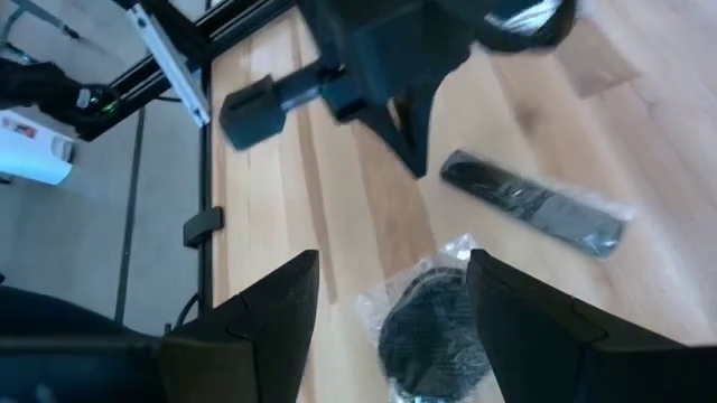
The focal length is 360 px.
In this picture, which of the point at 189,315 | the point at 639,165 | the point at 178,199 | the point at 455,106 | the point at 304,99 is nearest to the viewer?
the point at 304,99

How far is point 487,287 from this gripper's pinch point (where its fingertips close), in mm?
29

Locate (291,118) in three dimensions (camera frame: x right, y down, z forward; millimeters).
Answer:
(-72, -92, 396)

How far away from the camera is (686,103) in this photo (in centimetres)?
23.0

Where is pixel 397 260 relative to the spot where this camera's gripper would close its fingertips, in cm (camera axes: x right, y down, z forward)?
(2.0, 2.7, 17.7)

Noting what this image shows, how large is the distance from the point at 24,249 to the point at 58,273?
0.546 m

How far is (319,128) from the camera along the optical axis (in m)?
0.371

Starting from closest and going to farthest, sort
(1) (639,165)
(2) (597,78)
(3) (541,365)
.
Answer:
(3) (541,365) → (1) (639,165) → (2) (597,78)

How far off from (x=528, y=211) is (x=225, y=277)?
28.4 cm

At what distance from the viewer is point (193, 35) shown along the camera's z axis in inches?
18.71

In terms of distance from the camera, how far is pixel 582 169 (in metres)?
0.246

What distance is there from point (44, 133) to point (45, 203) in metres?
0.472

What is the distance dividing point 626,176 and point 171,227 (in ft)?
6.020

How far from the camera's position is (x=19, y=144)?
2.125 meters

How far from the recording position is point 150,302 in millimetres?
1628

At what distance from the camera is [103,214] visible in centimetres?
204.0

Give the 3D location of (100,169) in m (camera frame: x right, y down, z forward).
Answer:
(-1.590, -0.204, 2.222)

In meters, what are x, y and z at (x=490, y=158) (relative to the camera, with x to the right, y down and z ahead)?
(0.101, -0.034, 0.278)

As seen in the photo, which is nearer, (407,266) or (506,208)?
(506,208)

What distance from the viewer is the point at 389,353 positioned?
0.844 ft

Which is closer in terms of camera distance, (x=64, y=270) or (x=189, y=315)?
(x=189, y=315)

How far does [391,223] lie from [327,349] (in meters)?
0.113

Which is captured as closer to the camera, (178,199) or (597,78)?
(597,78)

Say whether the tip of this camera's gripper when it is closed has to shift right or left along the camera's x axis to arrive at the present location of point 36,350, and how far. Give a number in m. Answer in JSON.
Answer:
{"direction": "left", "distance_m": 0.042}

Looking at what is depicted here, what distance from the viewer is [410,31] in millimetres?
128

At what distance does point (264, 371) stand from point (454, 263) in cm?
22.0

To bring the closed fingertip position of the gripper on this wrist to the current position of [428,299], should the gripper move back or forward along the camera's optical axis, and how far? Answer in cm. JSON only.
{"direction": "forward", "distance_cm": 14.8}
